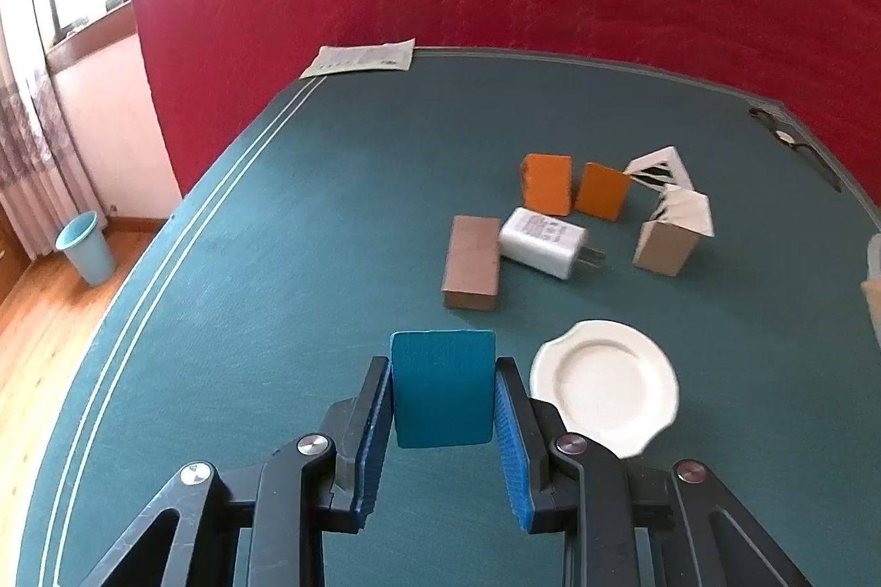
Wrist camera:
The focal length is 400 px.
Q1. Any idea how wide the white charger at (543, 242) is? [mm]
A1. 31 millimetres.

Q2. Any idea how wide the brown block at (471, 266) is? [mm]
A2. 27 millimetres.

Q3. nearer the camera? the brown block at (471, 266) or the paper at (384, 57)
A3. The brown block.

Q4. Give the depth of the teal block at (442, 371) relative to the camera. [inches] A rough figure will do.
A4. 4 inches.

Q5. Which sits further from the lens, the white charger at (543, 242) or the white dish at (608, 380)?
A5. The white charger.

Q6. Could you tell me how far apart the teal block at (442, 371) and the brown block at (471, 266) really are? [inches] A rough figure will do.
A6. 4 inches.

